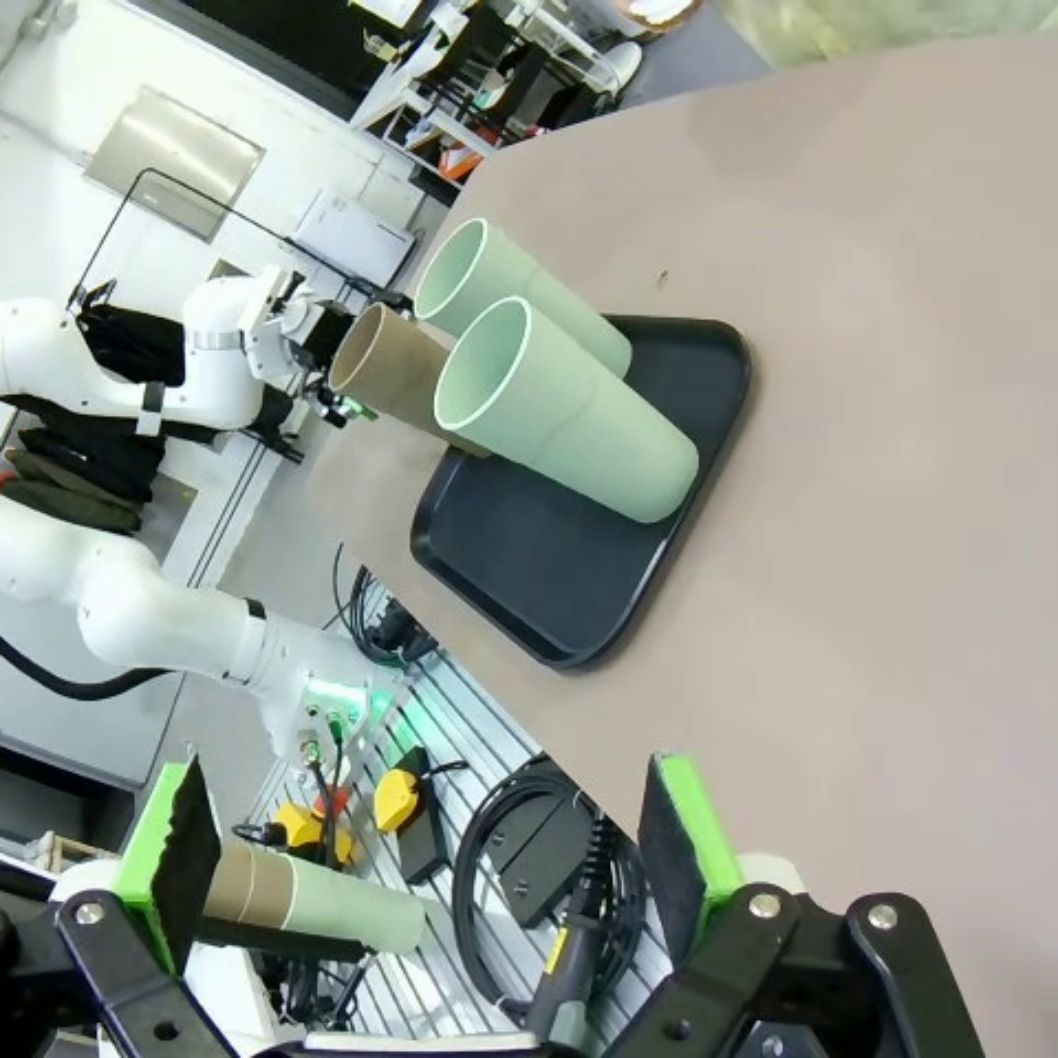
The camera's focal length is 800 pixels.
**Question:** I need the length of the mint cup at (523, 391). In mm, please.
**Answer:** 170 mm.

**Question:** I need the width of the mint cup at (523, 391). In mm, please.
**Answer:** 73 mm.

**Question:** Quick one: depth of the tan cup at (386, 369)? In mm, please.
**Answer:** 630 mm.

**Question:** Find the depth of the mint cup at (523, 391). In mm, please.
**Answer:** 418 mm.

